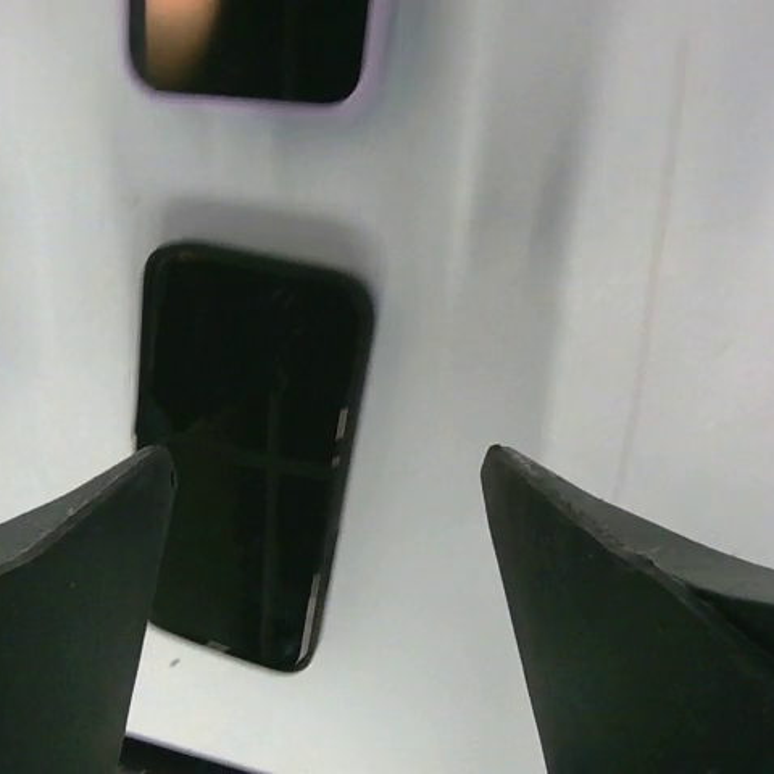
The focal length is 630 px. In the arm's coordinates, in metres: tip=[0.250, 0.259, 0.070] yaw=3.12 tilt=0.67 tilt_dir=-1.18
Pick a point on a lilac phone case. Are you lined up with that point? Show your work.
Lilac phone case: at (353, 100)
Spot straight below the gripper: (377, 383)
Gap right in the picture ≈ -0.007 m
Gap up in the picture ≈ 0.084 m
Picture right, in the arm's axes = (cos(yaw), sin(yaw)) = (cos(3.12), sin(3.12)) = (-1.000, 0.022)
Picture up, in the arm's axes = (-sin(yaw), cos(yaw)) = (-0.022, -1.000)
Move = gap right × picture right + gap up × picture up = -0.007 × (-1.000, 0.022) + 0.084 × (-0.022, -1.000) = (0.005, -0.084) m
New position = tip + move = (0.250, 0.259) + (0.005, -0.084) = (0.255, 0.175) m
Length of the move = √(0.005² + (-0.084)²) = 0.084 m
Lined up (within 0.02 m)? 0.084 ≥ 0.02, so no
